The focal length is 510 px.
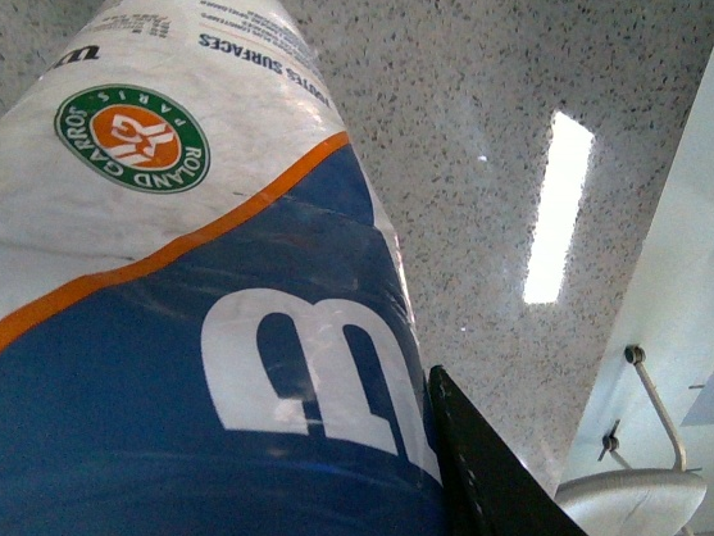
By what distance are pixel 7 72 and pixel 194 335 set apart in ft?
0.699

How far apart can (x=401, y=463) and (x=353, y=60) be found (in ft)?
0.628

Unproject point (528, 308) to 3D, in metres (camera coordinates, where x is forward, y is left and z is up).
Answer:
(0.312, -0.106, -0.025)

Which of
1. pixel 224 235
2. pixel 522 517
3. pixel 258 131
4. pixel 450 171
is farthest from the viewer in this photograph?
pixel 450 171

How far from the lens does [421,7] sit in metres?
0.210

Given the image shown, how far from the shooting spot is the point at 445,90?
23.1 centimetres

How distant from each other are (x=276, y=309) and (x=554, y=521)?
4.5cm

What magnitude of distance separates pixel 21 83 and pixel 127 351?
0.690 ft

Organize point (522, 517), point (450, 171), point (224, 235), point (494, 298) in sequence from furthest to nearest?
point (494, 298) → point (450, 171) → point (224, 235) → point (522, 517)

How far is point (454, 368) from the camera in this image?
1.117 feet

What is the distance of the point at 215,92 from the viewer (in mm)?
106

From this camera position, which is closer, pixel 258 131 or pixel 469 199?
pixel 258 131

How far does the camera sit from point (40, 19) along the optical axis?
0.671ft

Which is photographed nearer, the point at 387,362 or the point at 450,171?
the point at 387,362

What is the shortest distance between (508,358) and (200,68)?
0.284m

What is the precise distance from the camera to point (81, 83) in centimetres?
9.5

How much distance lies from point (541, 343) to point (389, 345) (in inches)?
10.98

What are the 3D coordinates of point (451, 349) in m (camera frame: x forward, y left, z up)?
(0.330, -0.062, -0.053)

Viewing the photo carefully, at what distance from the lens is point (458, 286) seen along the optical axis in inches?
11.78

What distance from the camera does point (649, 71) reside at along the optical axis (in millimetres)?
230

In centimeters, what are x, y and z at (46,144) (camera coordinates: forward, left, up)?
(8.4, 5.0, 2.0)

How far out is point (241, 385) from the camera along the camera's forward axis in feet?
0.210
